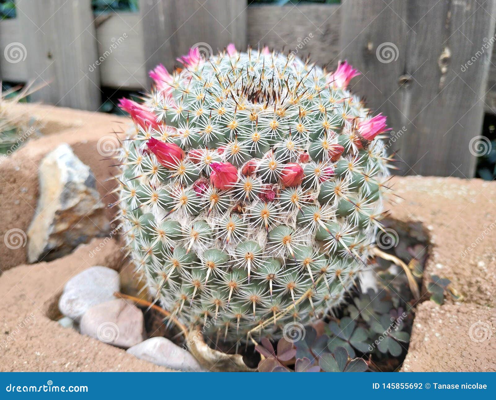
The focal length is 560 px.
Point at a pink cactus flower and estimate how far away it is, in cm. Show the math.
Location: (139, 113)
Edges: (119, 100), (158, 128)
Size in the image = sqrt((158 - 119)^2 + (128 - 100)^2) = 48 px
True size: about 1.8 cm
Depth = focal length * true size / size in the image = 560 * 1.8 / 48 = 21.0 cm
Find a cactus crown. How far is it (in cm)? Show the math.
Location: (251, 190)
Edges: (232, 341), (269, 51)
Size in the image = sqrt((269 - 232)^2 + (341 - 51)^2) = 292 px
True size: about 10.6 cm
Depth = focal length * true size / size in the image = 560 * 10.6 / 292 = 20.3 cm
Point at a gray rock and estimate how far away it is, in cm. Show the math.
Location: (65, 207)
Edges: (57, 257), (70, 147)
Size in the image = sqrt((70 - 57)^2 + (257 - 147)^2) = 111 px
True size: about 5.6 cm
Depth = focal length * true size / size in the image = 560 * 5.6 / 111 = 28.3 cm
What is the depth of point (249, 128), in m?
0.198
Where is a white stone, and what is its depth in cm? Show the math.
Location: (165, 354)
Edges: (128, 348), (202, 368)
Size in the image = sqrt((202 - 128)^2 + (368 - 348)^2) = 77 px
True size: about 3.1 cm
Depth = focal length * true size / size in the image = 560 * 3.1 / 77 = 22.5 cm
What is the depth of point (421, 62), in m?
0.314
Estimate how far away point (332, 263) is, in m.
0.208
